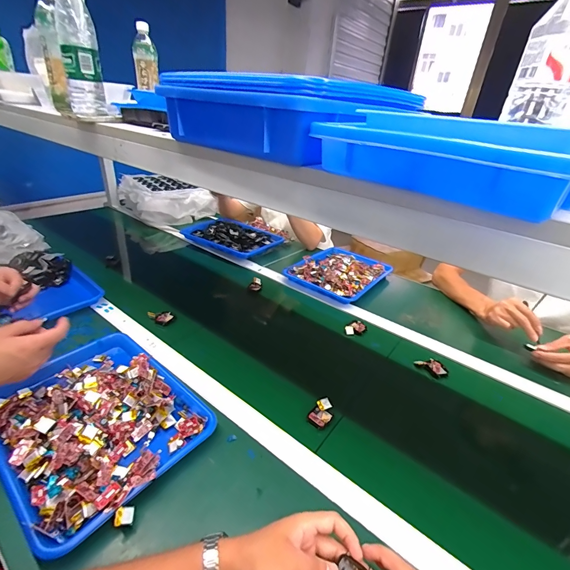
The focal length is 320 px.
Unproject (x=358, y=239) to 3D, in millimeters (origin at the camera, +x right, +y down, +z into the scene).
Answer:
(581, -359, 2533)

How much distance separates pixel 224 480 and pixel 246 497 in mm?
38

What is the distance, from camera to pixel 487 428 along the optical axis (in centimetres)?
102.7

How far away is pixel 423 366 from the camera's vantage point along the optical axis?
0.685 meters

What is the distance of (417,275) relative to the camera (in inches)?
93.31

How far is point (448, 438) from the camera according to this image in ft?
3.538

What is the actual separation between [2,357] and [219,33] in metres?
2.222

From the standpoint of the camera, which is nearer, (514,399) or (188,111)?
(188,111)

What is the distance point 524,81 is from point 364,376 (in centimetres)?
109.6

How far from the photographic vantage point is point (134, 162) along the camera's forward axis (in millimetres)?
546

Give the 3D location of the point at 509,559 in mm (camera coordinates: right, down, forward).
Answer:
(303, 371, 432)

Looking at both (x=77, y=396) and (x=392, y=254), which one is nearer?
(x=77, y=396)

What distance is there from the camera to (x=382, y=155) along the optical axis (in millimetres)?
268

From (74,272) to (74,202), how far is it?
47.29 inches

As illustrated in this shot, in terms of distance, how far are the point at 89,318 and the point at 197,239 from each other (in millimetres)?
498

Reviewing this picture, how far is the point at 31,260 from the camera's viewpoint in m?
0.838

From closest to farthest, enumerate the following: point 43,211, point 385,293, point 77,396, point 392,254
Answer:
point 77,396 < point 385,293 < point 43,211 < point 392,254

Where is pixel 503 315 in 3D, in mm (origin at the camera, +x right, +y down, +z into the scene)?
(508, 72, 745)

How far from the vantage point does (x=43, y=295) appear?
0.804m

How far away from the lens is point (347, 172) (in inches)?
11.66

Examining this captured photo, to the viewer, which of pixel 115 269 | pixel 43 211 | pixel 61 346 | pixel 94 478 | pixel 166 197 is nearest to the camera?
pixel 94 478

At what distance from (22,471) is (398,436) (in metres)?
1.125

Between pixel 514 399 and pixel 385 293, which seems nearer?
pixel 514 399
